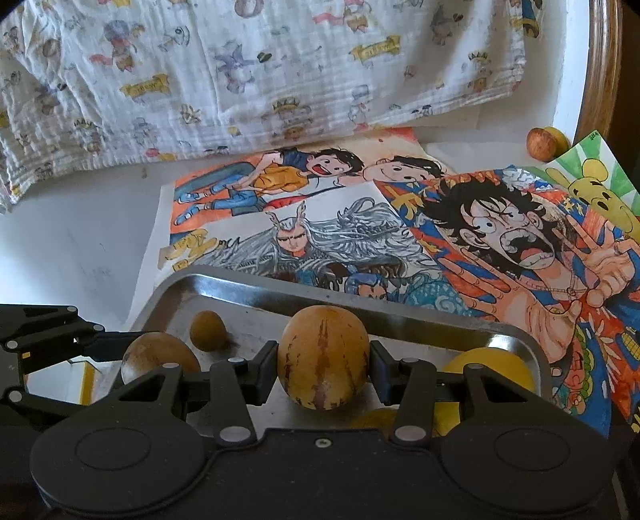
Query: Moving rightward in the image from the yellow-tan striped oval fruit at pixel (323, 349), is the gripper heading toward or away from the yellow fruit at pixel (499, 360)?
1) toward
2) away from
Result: 1
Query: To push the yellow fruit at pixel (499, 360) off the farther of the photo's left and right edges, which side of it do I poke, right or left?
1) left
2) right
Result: 2
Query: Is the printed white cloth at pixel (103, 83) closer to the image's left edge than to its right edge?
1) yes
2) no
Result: 1
